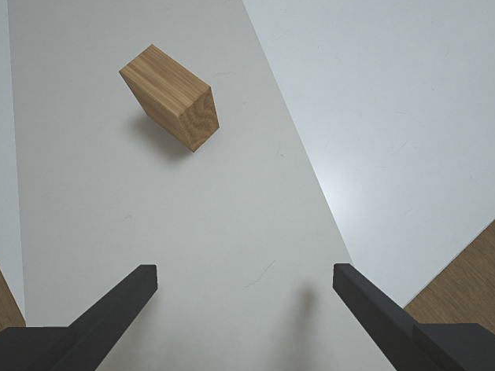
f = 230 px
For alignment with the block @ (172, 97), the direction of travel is left.
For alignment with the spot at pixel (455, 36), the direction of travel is right.
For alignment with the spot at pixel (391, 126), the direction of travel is right.
